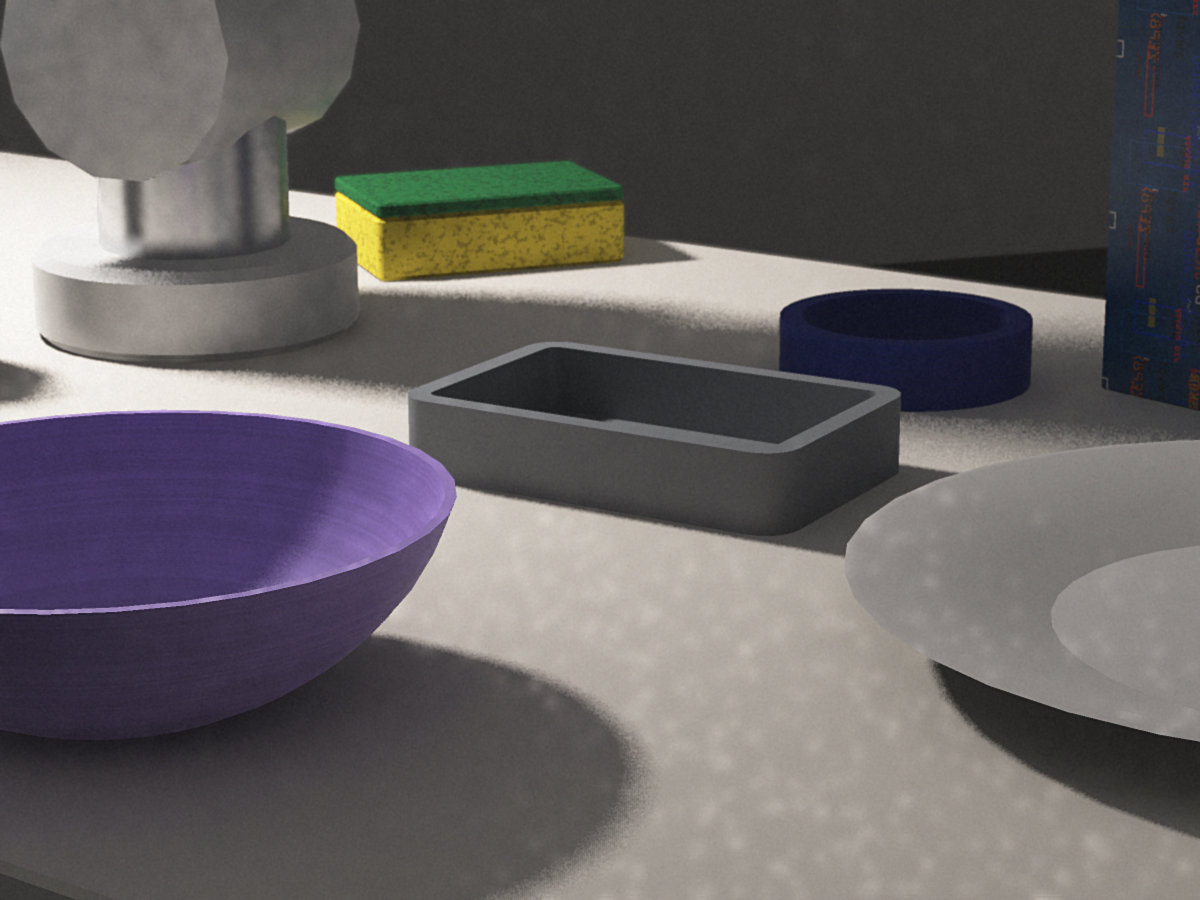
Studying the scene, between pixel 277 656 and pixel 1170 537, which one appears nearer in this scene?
pixel 277 656

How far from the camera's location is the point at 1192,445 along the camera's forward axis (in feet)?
2.76

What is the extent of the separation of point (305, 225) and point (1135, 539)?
43.5 centimetres

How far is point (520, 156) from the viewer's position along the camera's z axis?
3950 mm

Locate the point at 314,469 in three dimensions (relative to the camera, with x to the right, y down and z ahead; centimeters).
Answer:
(-7.9, 0.5, 75.4)

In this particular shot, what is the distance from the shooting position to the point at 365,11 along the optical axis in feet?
12.55

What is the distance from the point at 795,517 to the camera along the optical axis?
820mm

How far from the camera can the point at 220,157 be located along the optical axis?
103.5 cm

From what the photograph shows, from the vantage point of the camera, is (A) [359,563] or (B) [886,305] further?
(B) [886,305]

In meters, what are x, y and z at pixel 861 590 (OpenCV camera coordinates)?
(0.068, 0.037, 0.708)

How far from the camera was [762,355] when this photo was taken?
1035 mm

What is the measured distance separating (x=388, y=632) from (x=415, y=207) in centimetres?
45.0

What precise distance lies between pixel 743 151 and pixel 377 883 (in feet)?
11.56

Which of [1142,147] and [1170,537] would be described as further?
[1142,147]

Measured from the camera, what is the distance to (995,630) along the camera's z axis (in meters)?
0.71

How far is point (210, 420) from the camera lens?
0.77 meters

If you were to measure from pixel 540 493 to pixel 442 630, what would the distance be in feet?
0.41

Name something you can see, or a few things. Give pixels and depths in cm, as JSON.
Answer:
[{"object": "sponge", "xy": [481, 219], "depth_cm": 117.1}]
